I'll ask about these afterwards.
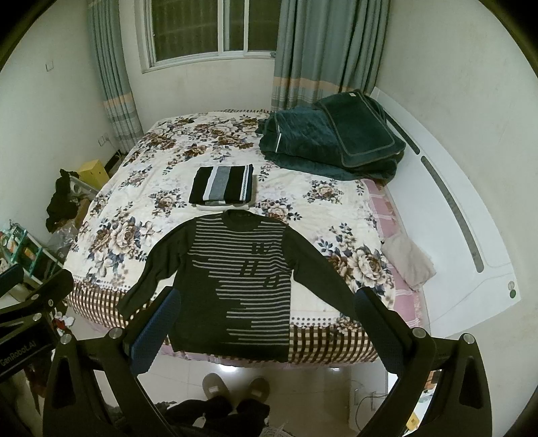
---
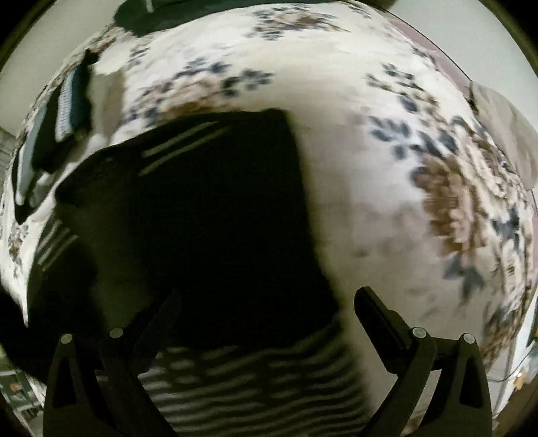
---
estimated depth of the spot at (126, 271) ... 19.5 centimetres
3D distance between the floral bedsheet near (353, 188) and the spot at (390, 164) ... 6.9 centimetres
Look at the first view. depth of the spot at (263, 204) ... 95.9 centimetres
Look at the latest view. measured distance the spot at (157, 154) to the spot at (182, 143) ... 3.6 centimetres
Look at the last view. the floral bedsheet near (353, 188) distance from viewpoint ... 21.5 centimetres
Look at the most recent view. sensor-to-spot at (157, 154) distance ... 22.4 centimetres
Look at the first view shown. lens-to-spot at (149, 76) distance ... 132.2 centimetres
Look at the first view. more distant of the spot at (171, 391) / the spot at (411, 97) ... the spot at (411, 97)
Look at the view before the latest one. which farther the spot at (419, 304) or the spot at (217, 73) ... the spot at (217, 73)
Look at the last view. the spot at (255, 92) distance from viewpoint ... 24.7 centimetres
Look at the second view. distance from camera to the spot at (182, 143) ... 22.6 centimetres
